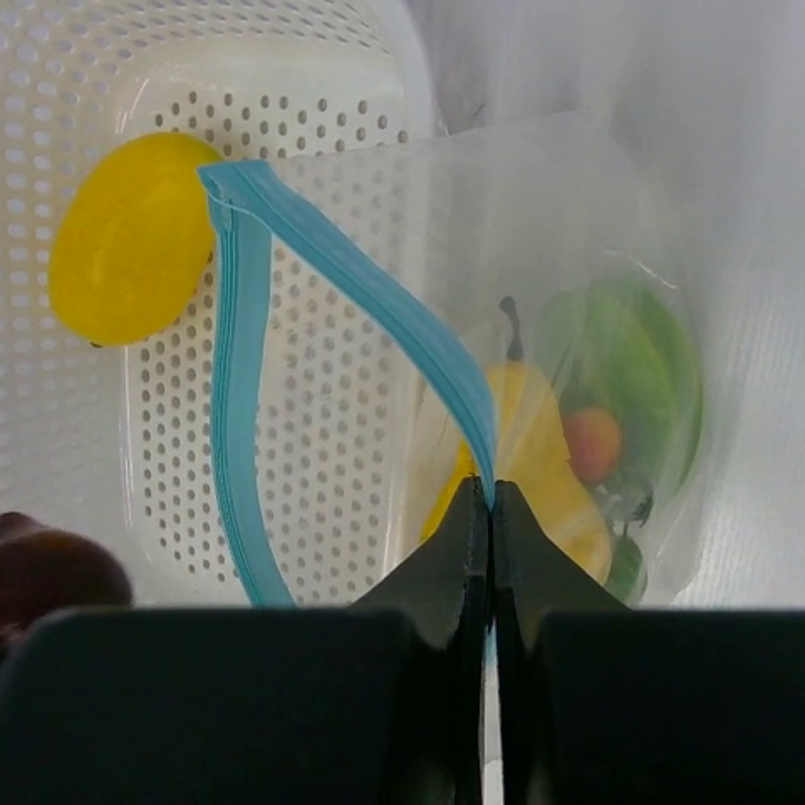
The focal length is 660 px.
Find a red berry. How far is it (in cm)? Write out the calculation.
Location: (592, 445)
Edge pixels: (588, 407), (602, 480)
Span in pixels = √((602 − 588)² + (480 − 407)²) = 74 px
Actual span ≈ 3.2 cm
Distance = focal length × actual span ÷ span in pixels = 660 × 3.2 ÷ 74 = 28.5 cm
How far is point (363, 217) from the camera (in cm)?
31.1
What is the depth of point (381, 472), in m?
0.339
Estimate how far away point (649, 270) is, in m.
0.283
